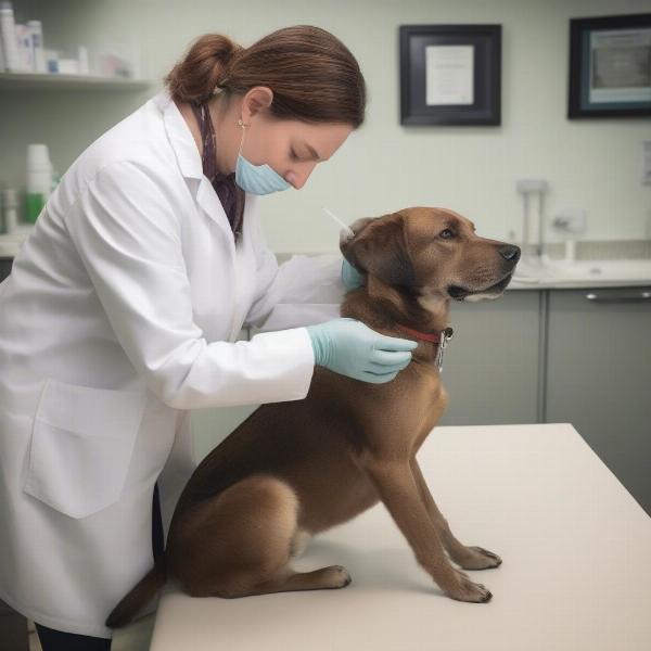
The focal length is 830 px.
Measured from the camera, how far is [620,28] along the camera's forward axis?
322cm

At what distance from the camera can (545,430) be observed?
65.7 inches

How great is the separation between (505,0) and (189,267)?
2462 mm

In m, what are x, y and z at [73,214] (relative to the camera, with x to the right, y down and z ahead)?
(-0.35, -0.15, 1.14)

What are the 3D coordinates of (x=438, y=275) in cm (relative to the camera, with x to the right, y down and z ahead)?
(18, -8, 130)

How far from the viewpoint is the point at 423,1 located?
3199 millimetres

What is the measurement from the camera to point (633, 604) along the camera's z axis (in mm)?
1067

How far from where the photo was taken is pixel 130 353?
43.8 inches

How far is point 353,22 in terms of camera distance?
10.6 ft

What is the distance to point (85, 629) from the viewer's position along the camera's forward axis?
123cm

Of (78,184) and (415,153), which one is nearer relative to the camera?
(78,184)

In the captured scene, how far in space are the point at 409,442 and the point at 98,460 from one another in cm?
45

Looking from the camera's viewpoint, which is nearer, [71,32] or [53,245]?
[53,245]

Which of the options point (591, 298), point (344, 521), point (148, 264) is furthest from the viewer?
point (591, 298)

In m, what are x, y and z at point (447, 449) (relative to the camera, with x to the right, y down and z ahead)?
(0.24, 0.24, 1.61)

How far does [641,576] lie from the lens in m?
1.13

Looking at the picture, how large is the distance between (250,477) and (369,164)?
91.0 inches

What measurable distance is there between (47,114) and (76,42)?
296 mm

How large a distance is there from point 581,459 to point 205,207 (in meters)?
0.82

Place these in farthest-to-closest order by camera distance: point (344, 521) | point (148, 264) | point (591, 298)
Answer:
point (591, 298)
point (344, 521)
point (148, 264)

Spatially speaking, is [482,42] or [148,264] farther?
[482,42]

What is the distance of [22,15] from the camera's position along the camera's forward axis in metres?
3.14

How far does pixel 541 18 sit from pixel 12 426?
2742 millimetres
